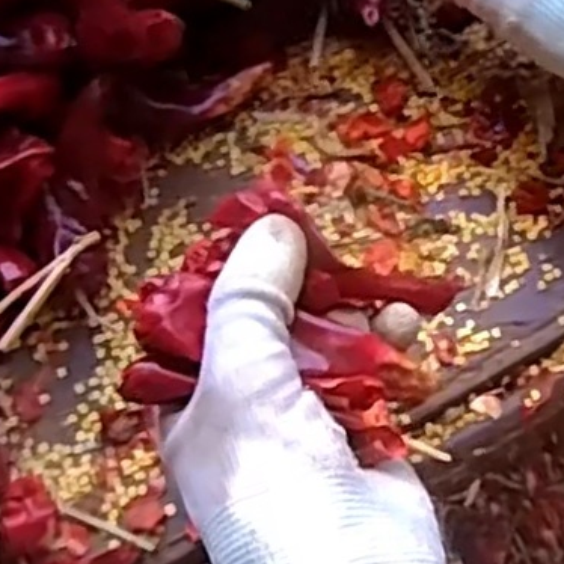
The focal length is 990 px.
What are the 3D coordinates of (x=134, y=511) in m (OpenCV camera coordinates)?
(-0.050, 0.080, 0.369)

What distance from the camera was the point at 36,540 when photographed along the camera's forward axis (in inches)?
14.01

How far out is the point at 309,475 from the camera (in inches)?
10.50

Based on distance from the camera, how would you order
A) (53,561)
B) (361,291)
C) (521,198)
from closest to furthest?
(361,291), (53,561), (521,198)

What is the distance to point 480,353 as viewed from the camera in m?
0.375

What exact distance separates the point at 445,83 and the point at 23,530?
0.801 ft

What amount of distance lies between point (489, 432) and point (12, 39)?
240 mm

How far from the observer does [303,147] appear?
42.6 centimetres

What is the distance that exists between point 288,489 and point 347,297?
67 mm

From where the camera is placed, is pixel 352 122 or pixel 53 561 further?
pixel 352 122

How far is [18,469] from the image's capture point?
381 mm

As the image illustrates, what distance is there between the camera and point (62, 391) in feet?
1.301

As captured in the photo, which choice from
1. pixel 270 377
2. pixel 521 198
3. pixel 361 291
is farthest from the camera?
pixel 521 198

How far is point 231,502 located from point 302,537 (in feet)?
0.070

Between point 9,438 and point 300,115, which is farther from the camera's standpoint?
point 300,115

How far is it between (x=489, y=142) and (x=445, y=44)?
0.189 feet

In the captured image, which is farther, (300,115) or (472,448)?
(300,115)

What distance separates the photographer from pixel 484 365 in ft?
1.227

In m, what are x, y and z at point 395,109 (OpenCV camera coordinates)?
(0.050, -0.076, 0.427)

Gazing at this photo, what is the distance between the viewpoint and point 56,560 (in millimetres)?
362

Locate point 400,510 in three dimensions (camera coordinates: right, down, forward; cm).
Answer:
(3.3, 6.3, 28.2)

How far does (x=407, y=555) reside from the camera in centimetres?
27.3

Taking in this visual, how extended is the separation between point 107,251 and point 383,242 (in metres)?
0.111
